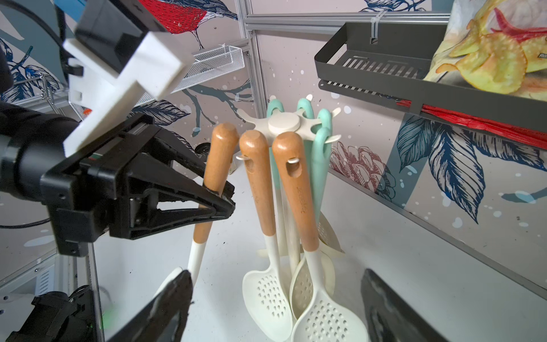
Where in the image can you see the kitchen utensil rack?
[284, 122]

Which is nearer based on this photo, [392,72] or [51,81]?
[392,72]

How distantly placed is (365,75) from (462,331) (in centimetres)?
47.2

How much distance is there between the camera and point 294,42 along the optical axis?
0.596 meters

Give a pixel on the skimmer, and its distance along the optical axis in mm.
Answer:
(220,153), 144 mm

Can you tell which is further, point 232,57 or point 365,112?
point 232,57

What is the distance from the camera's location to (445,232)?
1.673ft

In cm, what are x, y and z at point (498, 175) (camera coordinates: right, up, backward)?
(46.3, -1.3, -39.4)

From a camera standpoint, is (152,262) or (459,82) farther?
(152,262)

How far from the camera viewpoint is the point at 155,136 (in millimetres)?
156

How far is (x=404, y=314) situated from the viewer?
6.9 centimetres

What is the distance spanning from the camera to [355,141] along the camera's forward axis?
610 mm

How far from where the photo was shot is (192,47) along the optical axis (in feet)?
2.006

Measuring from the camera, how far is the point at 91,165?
0.112 metres

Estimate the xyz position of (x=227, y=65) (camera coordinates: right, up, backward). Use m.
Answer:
(-0.149, 0.305, -0.609)

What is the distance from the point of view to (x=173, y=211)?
0.160 meters

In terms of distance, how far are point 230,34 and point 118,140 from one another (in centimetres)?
67.3

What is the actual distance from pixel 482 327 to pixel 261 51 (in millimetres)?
889

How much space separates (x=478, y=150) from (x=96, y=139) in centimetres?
61.1
